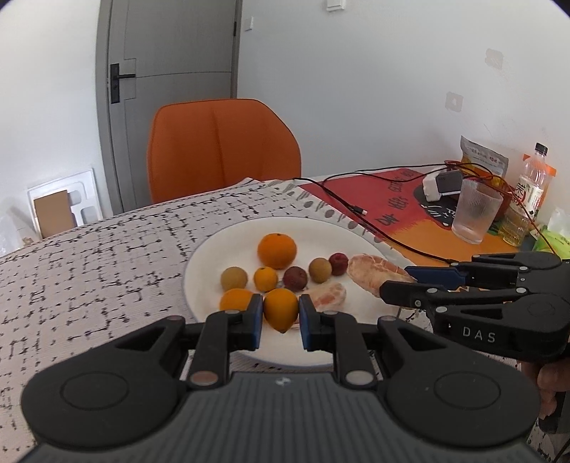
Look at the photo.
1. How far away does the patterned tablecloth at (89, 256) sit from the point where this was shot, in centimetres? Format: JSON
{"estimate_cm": 28.5}
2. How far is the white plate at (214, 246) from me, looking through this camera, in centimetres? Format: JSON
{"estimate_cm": 27.8}
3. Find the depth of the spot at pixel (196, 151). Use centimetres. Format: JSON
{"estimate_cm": 66.0}
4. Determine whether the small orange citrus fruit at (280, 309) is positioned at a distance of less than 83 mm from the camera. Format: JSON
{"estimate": false}
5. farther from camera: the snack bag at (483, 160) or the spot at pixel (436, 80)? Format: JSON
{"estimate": "spot at pixel (436, 80)"}
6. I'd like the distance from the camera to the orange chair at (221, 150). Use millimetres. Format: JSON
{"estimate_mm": 737}
